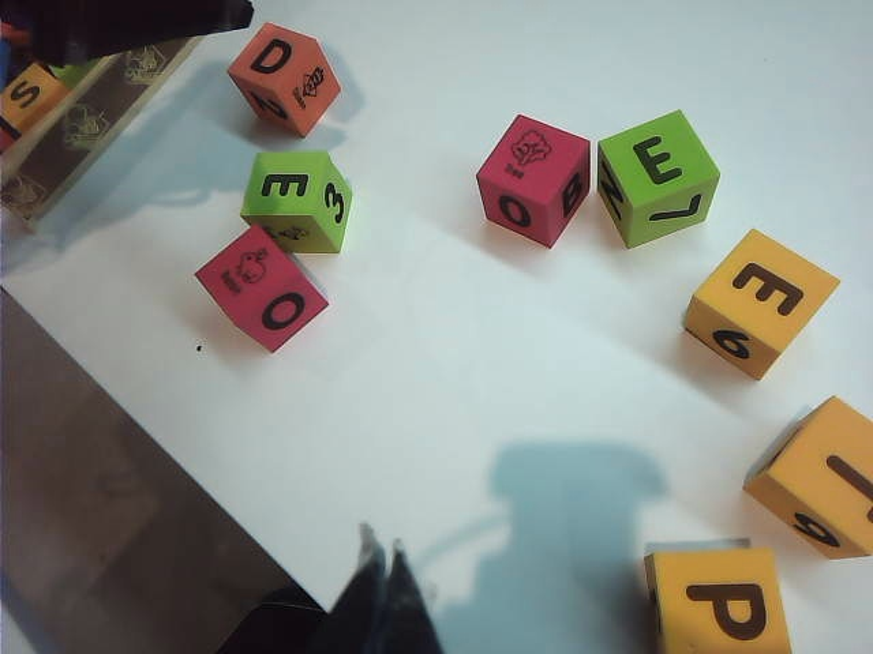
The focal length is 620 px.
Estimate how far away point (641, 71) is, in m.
0.443
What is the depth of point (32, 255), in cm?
49.7
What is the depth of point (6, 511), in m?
1.263
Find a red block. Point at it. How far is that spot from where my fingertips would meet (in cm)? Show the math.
Where the fingertips would meet: at (386, 566), depth ≈ 9.6 cm
Red block: at (263, 286), depth ≈ 38.0 cm
Forward = object depth - fingertip depth = 38.0 - 9.6 = 28.4 cm
Right of the fingertips ≈ -10.1 cm
Down from the fingertips ≈ -6.0 cm
Distance = √(forward² + right² + down²) = √(28.4² + (-10.1)² + (-6.0)²) = 30.7 cm
